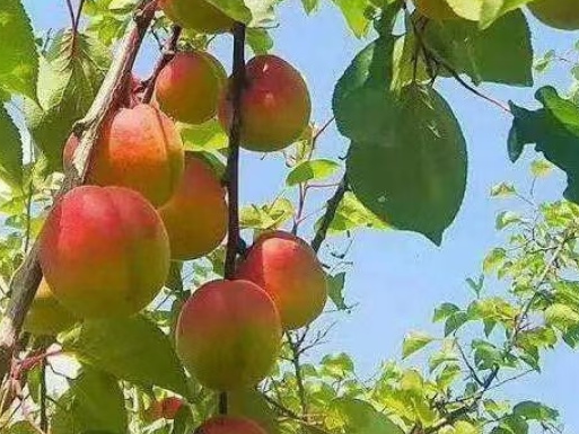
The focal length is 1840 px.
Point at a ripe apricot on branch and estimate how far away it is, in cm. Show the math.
Location: (103, 251)
Edges: (82, 184), (123, 316)
Size in the image = √((123 − 82)² + (316 − 184)²) = 138 px
True size ≈ 4.7 cm
Depth = focal length × true size / size in the image = 1840 × 4.7 / 138 = 62.7 cm
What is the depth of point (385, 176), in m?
0.74
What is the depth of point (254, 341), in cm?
67.2
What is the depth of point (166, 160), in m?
0.67
